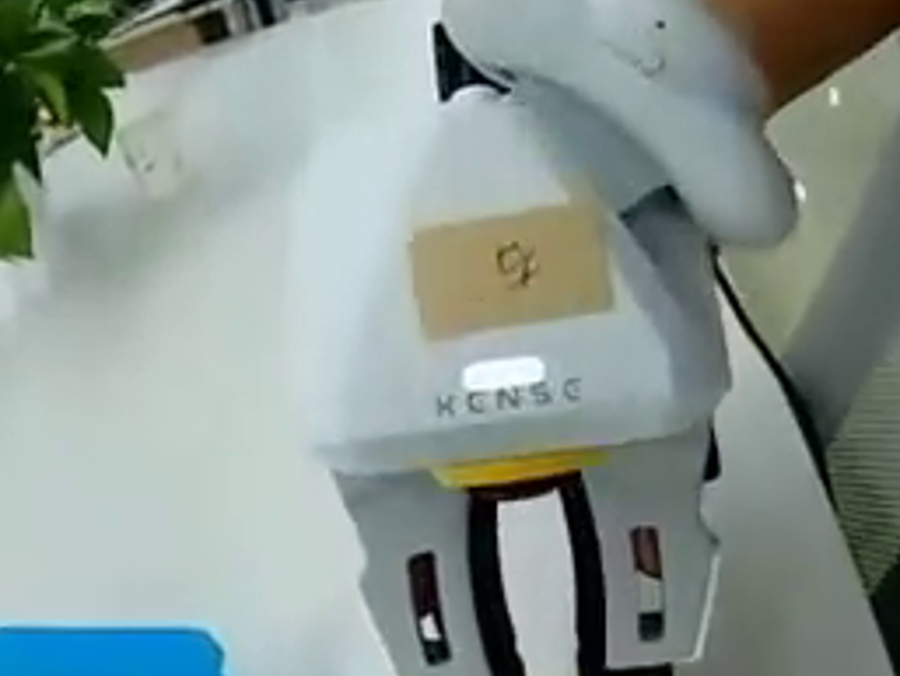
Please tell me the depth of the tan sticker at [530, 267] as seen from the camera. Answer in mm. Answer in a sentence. The tan sticker at [530, 267] appears at a camera distance of 102 millimeters.
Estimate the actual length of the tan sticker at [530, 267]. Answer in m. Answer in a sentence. Measured end to end, the tan sticker at [530, 267] is approximately 0.027 meters.
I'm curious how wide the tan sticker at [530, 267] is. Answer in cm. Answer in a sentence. To fit around the tan sticker at [530, 267], the fingers should spread 1.6 centimeters.
